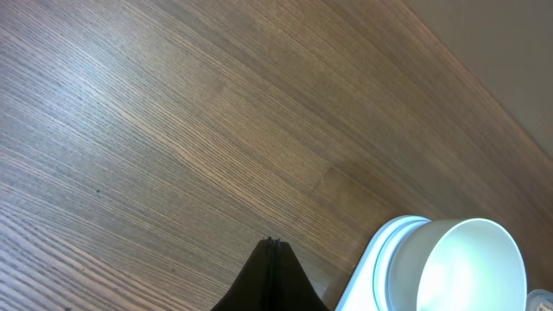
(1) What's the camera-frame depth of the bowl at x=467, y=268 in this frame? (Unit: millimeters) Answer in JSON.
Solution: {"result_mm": 361}
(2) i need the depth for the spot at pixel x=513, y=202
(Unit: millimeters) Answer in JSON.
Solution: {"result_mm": 485}
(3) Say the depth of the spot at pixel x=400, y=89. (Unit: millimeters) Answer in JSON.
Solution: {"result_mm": 411}
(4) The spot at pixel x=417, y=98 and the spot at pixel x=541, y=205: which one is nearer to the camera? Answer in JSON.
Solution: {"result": "spot at pixel x=417, y=98"}
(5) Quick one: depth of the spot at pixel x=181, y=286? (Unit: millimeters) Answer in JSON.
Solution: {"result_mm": 293}
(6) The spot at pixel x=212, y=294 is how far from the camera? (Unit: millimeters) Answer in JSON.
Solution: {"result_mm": 303}
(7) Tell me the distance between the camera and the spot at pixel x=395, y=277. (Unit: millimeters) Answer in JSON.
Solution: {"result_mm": 310}
